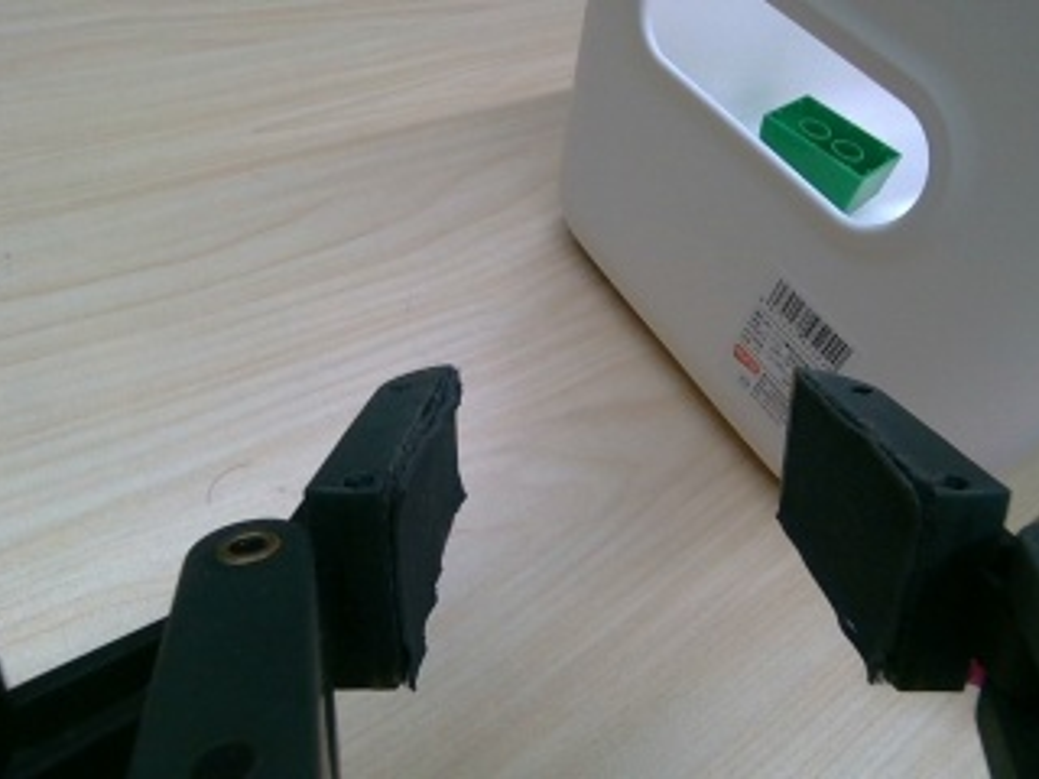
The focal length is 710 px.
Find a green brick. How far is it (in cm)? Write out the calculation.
Pixel: (829, 150)
Endpoints: (782, 107), (878, 189)
Apparent span = sqrt((878 - 782)^2 + (189 - 107)^2) = 126 px
Actual span ≈ 5.1 cm
Distance = focal length * actual span / apparent span = 710 * 5.1 / 126 = 28.7 cm
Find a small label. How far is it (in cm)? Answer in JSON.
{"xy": [787, 339], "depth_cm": 16.8}
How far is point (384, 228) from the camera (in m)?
0.24
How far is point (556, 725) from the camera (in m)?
0.16
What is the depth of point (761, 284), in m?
0.17
